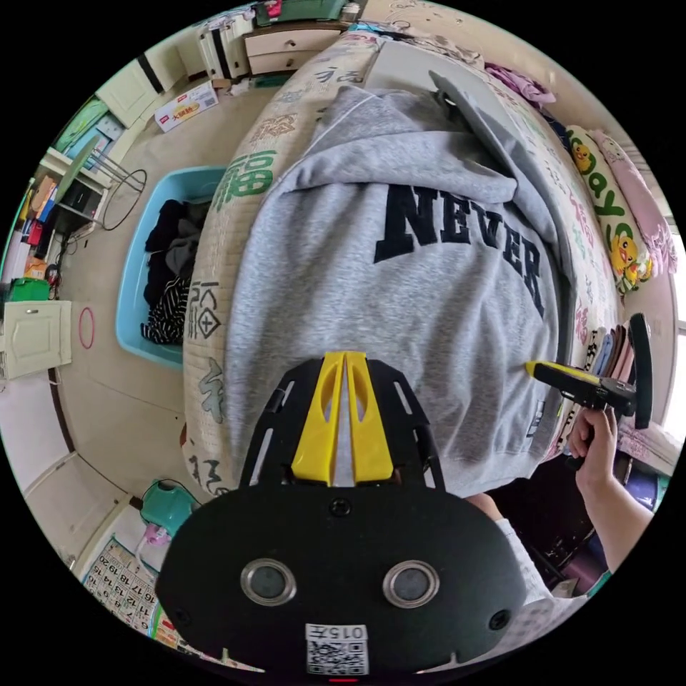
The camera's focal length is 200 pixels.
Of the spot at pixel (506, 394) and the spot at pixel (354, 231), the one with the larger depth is the spot at pixel (506, 394).
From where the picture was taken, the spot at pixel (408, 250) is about 19 centimetres away.
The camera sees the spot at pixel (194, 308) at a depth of 20 centimetres.
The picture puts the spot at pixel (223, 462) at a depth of 20 centimetres.
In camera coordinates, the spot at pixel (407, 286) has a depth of 20 centimetres.
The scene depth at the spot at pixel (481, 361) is 22 centimetres.
